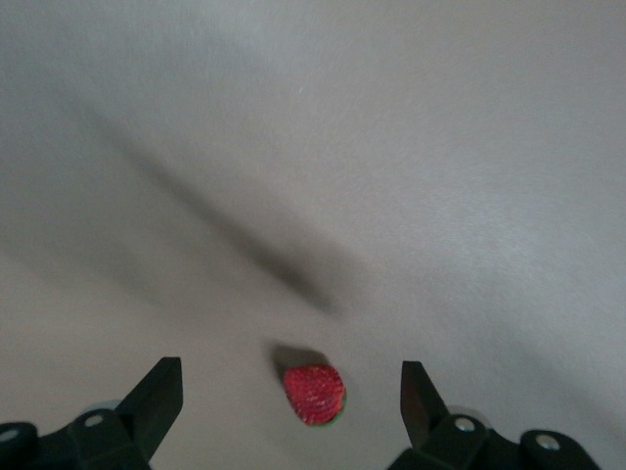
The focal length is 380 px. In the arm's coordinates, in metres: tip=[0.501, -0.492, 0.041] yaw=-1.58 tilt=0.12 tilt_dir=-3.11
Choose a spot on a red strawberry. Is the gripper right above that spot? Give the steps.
Red strawberry: at (314, 387)
Where the gripper would land: (296, 334)
Gap right in the image ≈ 0.009 m
Gap up in the image ≈ -0.026 m
Image right, in the arm's axes = (cos(yaw), sin(yaw)) = (cos(-1.58), sin(-1.58)) = (-0.009, -1.000)
Image up, in the arm's axes = (-sin(yaw), cos(yaw)) = (1.000, -0.009)
Move = gap right * image right + gap up * image up = 0.009 * (-0.009, -1.000) + (-0.026) * (1.000, -0.009) = (-0.026, -0.009) m
New position = tip + move = (0.501, -0.492) + (-0.026, -0.009) = (0.475, -0.501) m
Length of the move = sqrt((-0.026)^2 + (-0.009)^2) = 0.028 m
Lined up (within 0.02 m)? 0.028 >= 0.02, so no
